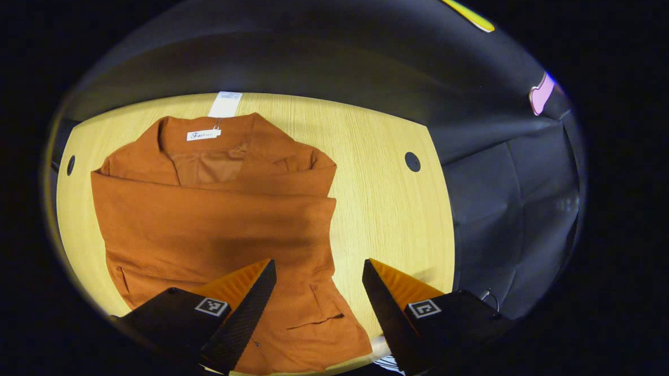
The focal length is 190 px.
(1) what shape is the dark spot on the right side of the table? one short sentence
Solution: it's round.
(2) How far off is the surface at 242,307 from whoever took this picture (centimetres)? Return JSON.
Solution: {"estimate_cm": 6.9}
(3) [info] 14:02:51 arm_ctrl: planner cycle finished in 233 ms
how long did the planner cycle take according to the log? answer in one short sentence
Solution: the planner cycle took 233 ms.
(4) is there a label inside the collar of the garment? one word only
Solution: yes
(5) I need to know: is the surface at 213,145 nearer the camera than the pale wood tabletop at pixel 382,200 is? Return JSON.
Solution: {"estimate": true}
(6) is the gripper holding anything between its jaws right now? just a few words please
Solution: no, nothing between them
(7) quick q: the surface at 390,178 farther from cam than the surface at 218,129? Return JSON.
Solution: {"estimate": true}
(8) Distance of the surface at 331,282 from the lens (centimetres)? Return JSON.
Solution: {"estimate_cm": 24.4}
